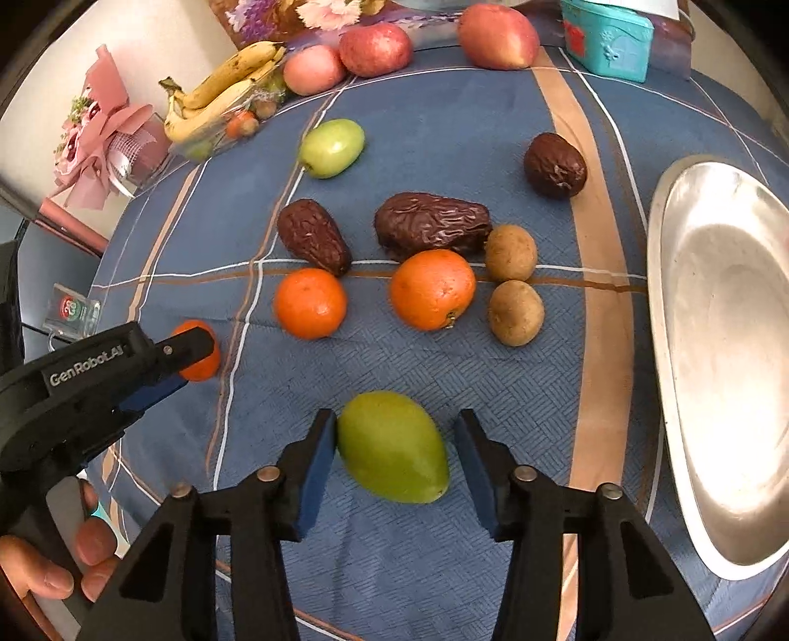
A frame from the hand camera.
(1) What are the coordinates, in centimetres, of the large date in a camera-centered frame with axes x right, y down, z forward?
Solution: (1.7, -5.0, 12.7)
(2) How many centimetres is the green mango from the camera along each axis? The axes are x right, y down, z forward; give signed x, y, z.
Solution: (0.0, 3.8, 10.1)
